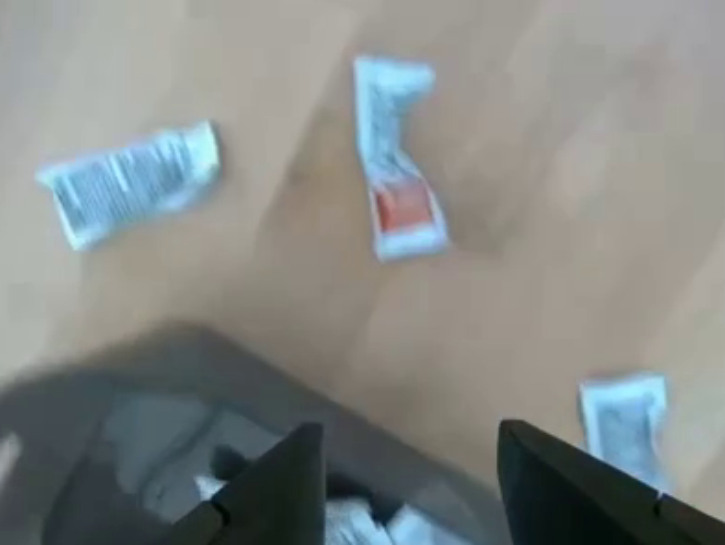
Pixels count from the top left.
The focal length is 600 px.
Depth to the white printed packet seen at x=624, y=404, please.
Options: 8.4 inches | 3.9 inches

8.4 inches

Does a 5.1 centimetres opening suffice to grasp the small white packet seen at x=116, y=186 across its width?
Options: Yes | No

Yes

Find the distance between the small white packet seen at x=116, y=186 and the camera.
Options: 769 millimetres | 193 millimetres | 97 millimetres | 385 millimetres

193 millimetres

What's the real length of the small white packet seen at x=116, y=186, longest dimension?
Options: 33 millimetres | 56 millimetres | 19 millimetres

56 millimetres

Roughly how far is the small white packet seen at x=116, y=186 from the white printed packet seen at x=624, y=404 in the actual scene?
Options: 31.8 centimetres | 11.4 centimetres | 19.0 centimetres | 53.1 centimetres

19.0 centimetres

